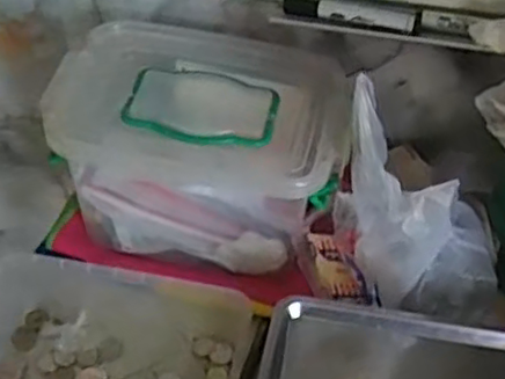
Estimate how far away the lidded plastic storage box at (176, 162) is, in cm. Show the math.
Edge pixels: (45, 139), (348, 139)
Real size ~ 32.3 cm
Size in the image = 348 - 45 = 303 px
Focal length ~ 740 px
Distance from the camera = focal length * real size / size in the image = 740 * 32.3 / 303 = 78.9 cm
